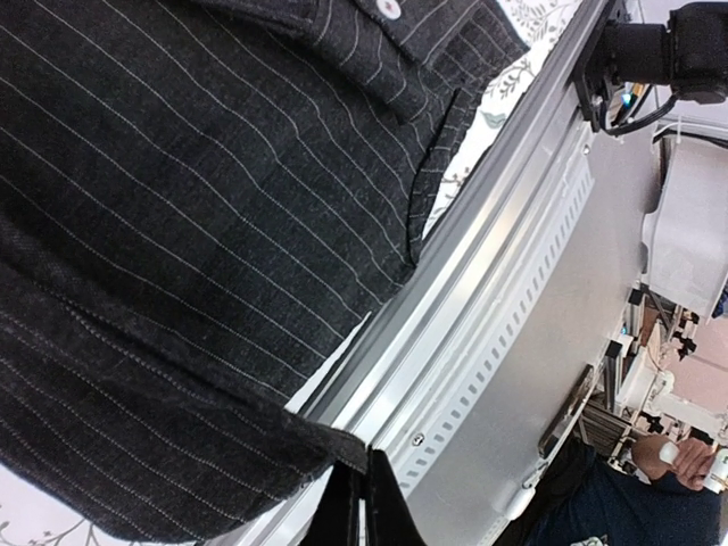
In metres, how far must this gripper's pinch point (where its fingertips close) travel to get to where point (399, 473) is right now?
0.183

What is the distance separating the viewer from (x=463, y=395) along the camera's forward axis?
268 millimetres

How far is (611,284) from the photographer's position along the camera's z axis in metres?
0.466

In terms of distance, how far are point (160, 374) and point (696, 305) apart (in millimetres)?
810

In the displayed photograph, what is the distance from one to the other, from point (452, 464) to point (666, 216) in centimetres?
53.4

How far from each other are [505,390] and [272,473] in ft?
0.861

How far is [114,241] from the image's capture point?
0.099 m

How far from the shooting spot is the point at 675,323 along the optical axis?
2325 millimetres

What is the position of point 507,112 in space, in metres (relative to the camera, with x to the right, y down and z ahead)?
(0.092, -0.097, 0.217)

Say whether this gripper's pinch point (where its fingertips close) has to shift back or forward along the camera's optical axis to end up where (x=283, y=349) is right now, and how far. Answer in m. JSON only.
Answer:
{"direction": "forward", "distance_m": 0.050}

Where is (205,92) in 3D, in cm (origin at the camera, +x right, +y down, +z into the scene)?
(-4.7, -5.3, 10.2)

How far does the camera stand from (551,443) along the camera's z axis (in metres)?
0.474

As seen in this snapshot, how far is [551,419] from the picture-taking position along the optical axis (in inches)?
18.02

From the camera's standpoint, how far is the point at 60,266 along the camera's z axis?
0.288 feet

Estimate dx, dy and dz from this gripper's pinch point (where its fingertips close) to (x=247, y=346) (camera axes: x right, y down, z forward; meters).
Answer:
(-0.041, -0.024, 0.040)

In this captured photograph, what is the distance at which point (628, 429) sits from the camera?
2138mm

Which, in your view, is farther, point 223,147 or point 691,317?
point 691,317

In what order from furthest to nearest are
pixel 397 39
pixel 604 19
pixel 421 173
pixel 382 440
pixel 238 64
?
pixel 604 19 → pixel 382 440 → pixel 421 173 → pixel 397 39 → pixel 238 64

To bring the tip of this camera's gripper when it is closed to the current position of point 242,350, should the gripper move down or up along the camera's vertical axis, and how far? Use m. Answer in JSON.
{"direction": "up", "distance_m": 0.022}

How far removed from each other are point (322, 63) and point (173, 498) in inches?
6.22

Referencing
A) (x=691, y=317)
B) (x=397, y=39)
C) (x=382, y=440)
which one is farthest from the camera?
(x=691, y=317)

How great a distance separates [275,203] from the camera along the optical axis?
130 mm

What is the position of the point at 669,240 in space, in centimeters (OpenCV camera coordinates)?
(50.7, -4.5, 49.7)

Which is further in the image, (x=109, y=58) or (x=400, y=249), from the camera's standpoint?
(x=400, y=249)

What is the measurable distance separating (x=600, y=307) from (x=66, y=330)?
549 millimetres

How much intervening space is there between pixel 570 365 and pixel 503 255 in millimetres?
284

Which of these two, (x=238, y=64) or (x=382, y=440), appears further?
(x=382, y=440)
